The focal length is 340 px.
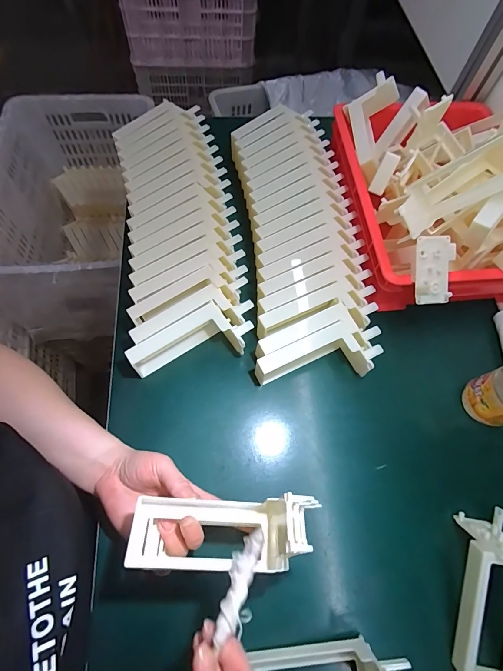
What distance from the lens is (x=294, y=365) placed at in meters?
0.440

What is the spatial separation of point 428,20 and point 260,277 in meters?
1.285

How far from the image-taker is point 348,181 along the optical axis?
1.676 feet

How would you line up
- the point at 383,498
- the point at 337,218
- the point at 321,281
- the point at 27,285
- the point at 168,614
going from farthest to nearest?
the point at 27,285 → the point at 337,218 → the point at 321,281 → the point at 383,498 → the point at 168,614

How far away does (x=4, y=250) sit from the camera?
29.86 inches

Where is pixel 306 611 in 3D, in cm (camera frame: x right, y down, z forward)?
(5.5, 27.8, 33.9)

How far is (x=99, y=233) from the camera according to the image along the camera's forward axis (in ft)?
3.310

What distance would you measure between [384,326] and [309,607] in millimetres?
336

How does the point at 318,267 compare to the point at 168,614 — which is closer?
the point at 168,614

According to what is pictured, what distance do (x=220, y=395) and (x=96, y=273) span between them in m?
0.410

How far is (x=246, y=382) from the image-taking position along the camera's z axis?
0.435m

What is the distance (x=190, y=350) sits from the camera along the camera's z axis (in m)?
0.444

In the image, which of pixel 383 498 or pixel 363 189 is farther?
pixel 363 189

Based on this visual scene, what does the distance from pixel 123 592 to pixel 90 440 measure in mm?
152

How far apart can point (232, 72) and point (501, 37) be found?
4.441ft

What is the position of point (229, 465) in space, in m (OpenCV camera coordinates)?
(-0.026, 0.151, 0.391)

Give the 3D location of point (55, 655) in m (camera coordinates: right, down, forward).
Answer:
(-0.133, 0.218, 0.229)

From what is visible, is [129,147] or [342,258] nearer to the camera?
[342,258]

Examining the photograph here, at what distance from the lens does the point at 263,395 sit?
429 mm

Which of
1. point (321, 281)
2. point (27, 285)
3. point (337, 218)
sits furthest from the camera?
point (27, 285)

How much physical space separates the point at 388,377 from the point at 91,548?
1.283 ft

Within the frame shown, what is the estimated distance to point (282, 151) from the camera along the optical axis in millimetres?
537

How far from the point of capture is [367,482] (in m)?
0.392
